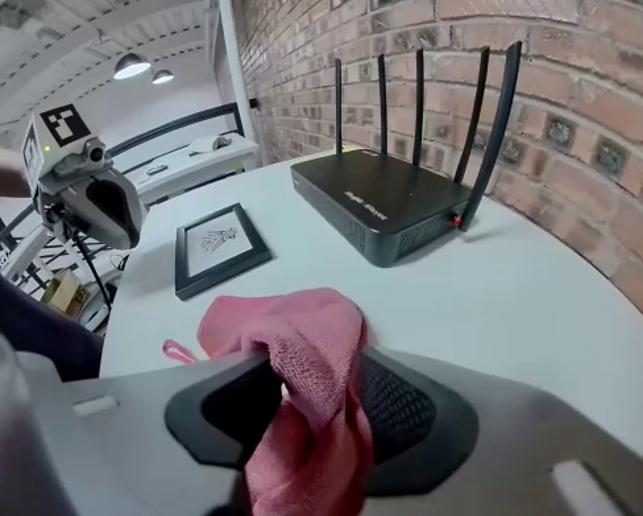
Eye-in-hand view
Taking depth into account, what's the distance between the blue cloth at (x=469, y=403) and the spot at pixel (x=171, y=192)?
Can't see any blue cloth
If I'm looking through this camera, how far away is the cloth?
10.1 cm
